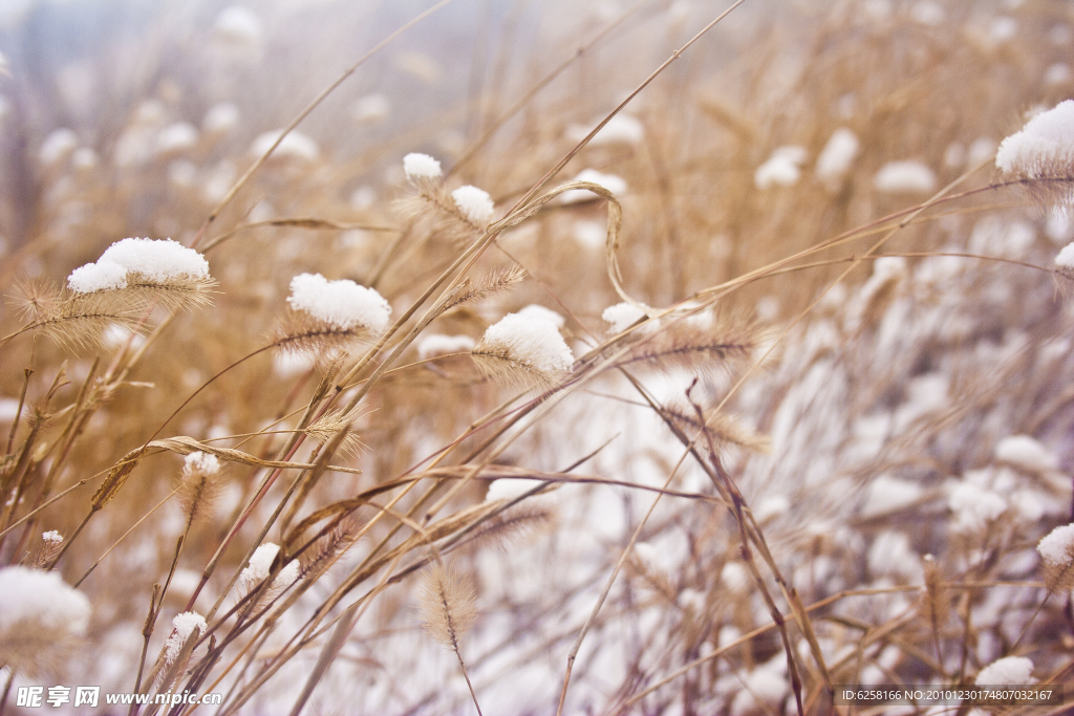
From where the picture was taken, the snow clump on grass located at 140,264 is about 19.7 cm away.
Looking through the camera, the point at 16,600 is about 15.3 cm away.
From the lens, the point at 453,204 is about 25.0 cm away.
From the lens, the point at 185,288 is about 20.3 cm away.
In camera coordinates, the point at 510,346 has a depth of 21.6 cm.
